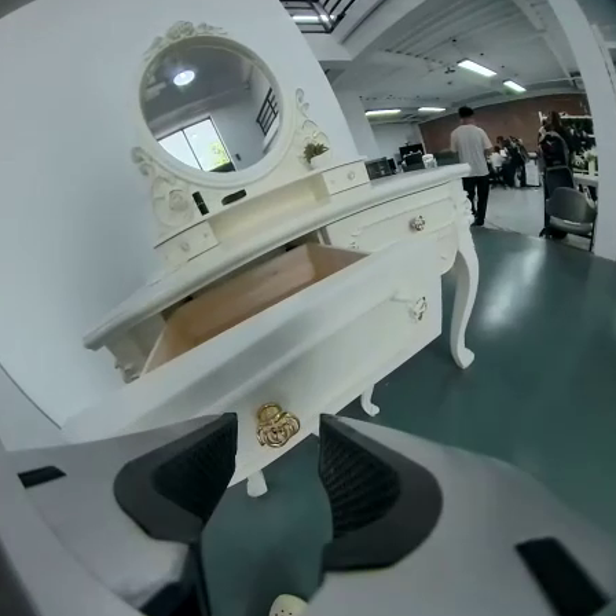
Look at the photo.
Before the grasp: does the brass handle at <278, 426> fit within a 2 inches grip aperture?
Yes
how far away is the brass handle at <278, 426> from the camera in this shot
14.0 centimeters
